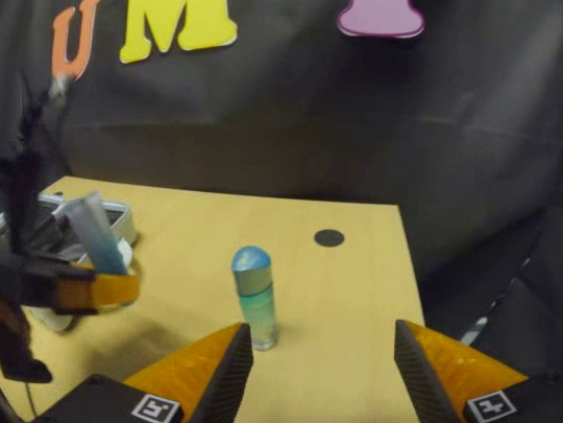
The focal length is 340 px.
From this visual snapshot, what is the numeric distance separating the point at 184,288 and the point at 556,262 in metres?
0.794

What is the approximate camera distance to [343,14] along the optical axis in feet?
1.748

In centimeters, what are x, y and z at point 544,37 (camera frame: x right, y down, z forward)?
(50.5, -39.4, 44.2)

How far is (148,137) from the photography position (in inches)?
31.75

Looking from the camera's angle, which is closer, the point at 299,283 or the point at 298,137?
the point at 299,283

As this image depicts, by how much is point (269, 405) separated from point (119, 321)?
26.4cm

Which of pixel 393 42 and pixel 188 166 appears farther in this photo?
pixel 188 166

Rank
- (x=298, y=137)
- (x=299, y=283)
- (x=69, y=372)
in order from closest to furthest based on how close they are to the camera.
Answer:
(x=69, y=372), (x=299, y=283), (x=298, y=137)

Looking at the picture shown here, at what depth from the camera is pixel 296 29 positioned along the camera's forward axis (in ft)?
1.888

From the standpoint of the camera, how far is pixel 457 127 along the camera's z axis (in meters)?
0.599

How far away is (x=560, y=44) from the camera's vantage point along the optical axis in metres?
0.435

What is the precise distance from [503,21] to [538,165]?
356 millimetres

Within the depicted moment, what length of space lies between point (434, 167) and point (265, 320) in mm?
508

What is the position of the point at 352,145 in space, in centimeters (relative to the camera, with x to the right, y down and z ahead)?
(14.5, -15.4, 68.2)

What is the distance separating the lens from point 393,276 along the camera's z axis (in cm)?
51.1

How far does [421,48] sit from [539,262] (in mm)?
636

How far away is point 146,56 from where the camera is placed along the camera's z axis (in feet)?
2.267

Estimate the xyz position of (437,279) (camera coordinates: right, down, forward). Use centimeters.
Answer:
(40.0, 20.2, 80.9)

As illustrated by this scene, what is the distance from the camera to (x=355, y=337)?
406 millimetres

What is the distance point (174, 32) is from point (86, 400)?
78.6 cm

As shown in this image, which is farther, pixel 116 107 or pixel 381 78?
pixel 116 107

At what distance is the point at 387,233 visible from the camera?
62.0cm

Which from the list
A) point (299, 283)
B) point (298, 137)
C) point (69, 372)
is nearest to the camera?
point (69, 372)
